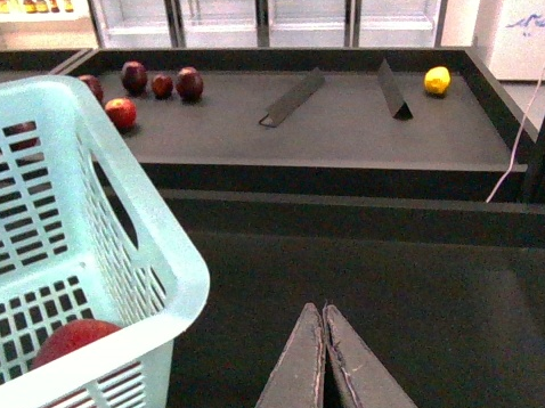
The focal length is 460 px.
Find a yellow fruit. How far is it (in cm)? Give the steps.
Position in the image: (437, 80)
Endpoints: (437, 66), (437, 97)
Size in the image = 97 - 66 = 31 px
Real size ~ 8.2 cm
Distance from the camera = focal length * real size / size in the image = 460 * 8.2 / 31 = 121.7 cm
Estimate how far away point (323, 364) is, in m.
0.082
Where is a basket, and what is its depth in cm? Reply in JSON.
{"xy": [56, 169], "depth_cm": 41.4}
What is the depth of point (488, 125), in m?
1.039
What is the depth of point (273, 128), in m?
1.059
